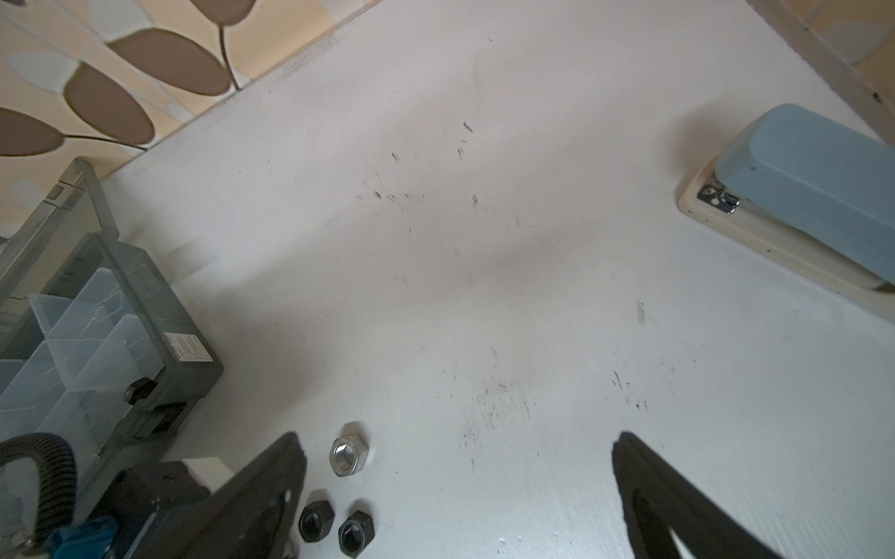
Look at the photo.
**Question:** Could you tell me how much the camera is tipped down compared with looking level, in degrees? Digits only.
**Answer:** 68

